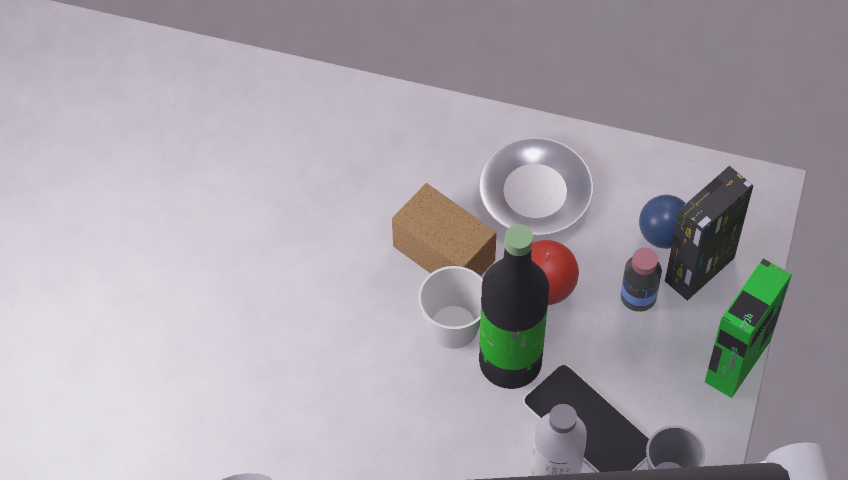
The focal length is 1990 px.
1. Under 400 centimetres from the camera, the box located at (442,234)? Answer yes or no.
Yes.
2. How far is the bottle located at (641,280) from me, looking through this camera?
236 centimetres.
3. How far away does the plate located at (535,185) sit from the point where this was shot?
251 centimetres.
4. I need to know which of point (312,189) and point (793,346) is farther from the camera.
Point (793,346).
5. Please estimate how far the bottle located at (641,280) lies from the box located at (442,234).
24 centimetres.
6. Which of point (444,6) or point (652,422) is the shorter distance from the camera?
Point (652,422).
